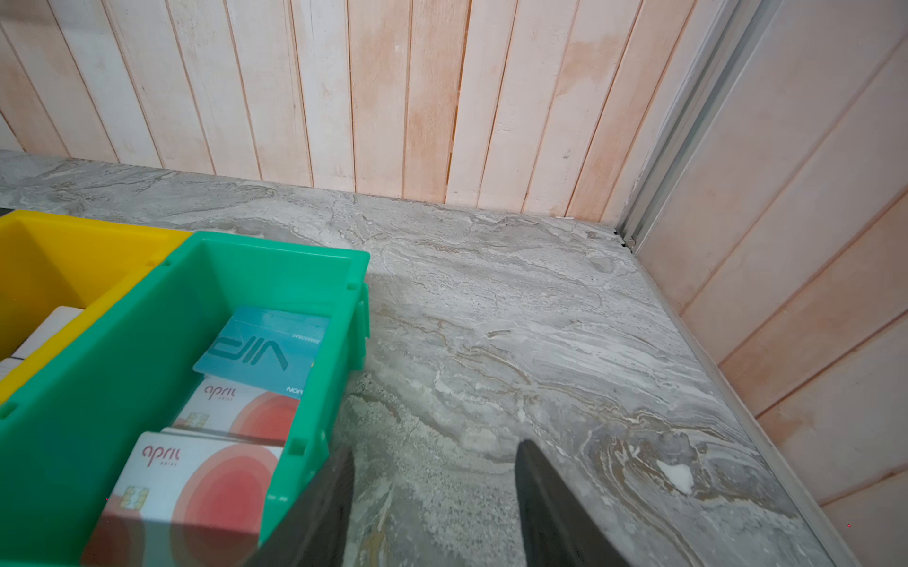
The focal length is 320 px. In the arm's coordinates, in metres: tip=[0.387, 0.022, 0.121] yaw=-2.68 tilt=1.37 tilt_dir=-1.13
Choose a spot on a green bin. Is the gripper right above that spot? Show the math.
Green bin: at (275, 251)
Going straight down, the gripper lands at: (413, 565)
Error right in the picture: about -0.100 m
Error up in the picture: about 0.135 m
Picture right, in the arm's axes = (cos(yaw), sin(yaw)) = (cos(-2.68), sin(-2.68)) = (-0.895, -0.445)
Picture up, in the arm's axes = (-sin(yaw), cos(yaw)) = (0.445, -0.895)
Move = error right * picture right + error up * picture up = -0.100 * (-0.895, -0.445) + 0.135 * (0.445, -0.895) = (0.150, -0.076) m
Goal = tip + move = (0.387, 0.022) + (0.150, -0.076) = (0.537, -0.054) m
Distance to move = sqrt(0.150^2 + (-0.076)^2) = 0.168 m
Lined up (within 0.02 m)? 0.168 >= 0.02, so no
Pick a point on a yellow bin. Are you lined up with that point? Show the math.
Yellow bin: at (74, 221)
Going straight down, the gripper lands at: (413, 565)
Error right in the picture: about -0.237 m
Error up in the picture: about 0.149 m
Picture right, in the arm's axes = (cos(yaw), sin(yaw)) = (cos(-2.68), sin(-2.68)) = (-0.895, -0.445)
Picture up, in the arm's axes = (-sin(yaw), cos(yaw)) = (0.445, -0.895)
Move = error right * picture right + error up * picture up = -0.237 * (-0.895, -0.445) + 0.149 * (0.445, -0.895) = (0.278, -0.028) m
Goal = tip + move = (0.387, 0.022) + (0.278, -0.028) = (0.665, -0.006) m
Distance to move = sqrt(0.278^2 + (-0.028)^2) = 0.279 m
Lined up (within 0.02 m)? 0.279 >= 0.02, so no
